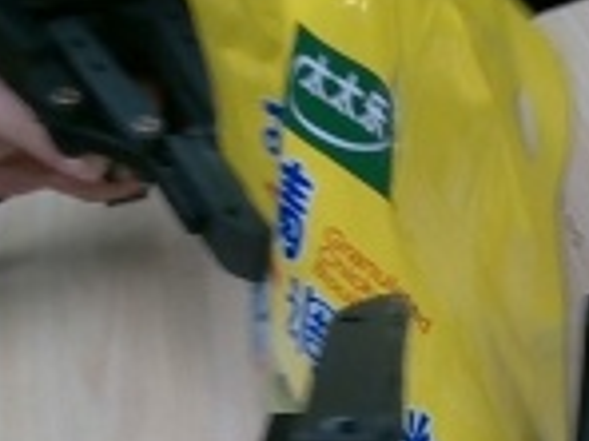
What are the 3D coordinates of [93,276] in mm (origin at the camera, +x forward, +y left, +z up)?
(401, 88, -26)

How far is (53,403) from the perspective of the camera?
35.0 centimetres

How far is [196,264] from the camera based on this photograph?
1.258 ft

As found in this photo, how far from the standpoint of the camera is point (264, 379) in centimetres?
32.2

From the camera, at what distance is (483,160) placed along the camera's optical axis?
0.350ft

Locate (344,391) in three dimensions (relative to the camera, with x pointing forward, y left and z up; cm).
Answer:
(8.0, -0.5, -1.6)

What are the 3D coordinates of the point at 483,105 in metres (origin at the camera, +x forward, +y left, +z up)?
(0.104, -0.023, 0.014)

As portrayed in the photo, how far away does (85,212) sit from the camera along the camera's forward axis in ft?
1.436

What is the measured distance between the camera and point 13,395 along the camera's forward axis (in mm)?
360

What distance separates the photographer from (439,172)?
0.379 feet

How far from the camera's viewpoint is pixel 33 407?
35.1cm

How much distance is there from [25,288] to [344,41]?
1.023ft

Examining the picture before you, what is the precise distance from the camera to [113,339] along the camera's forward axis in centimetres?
36.6
